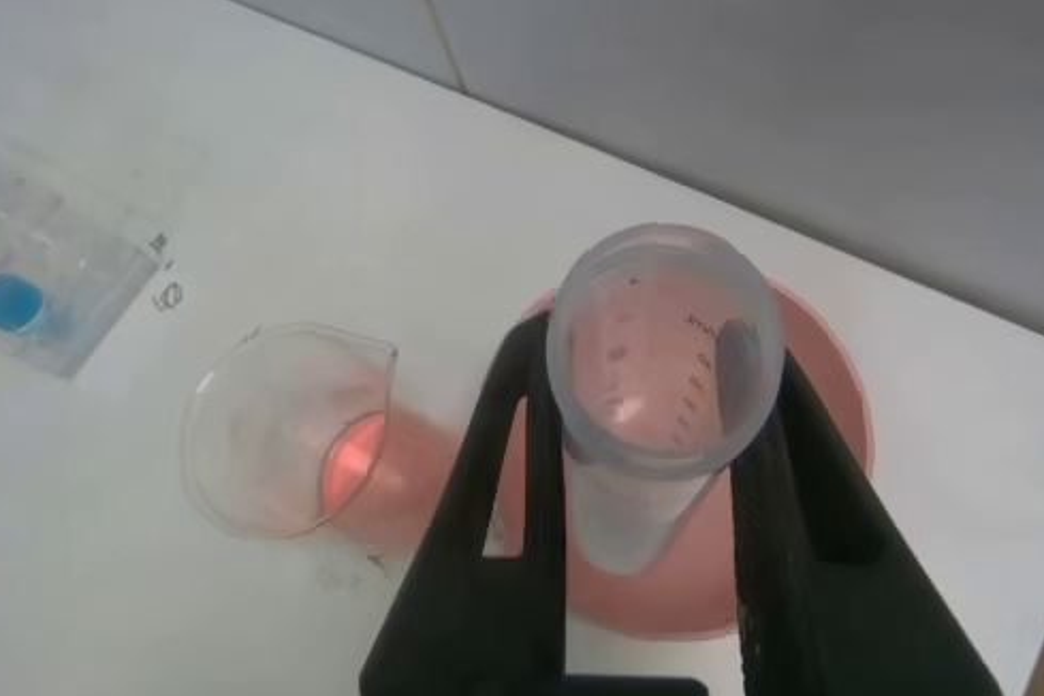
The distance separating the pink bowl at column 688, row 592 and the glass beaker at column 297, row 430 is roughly 21.3cm.
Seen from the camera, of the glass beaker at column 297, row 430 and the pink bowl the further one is the glass beaker.
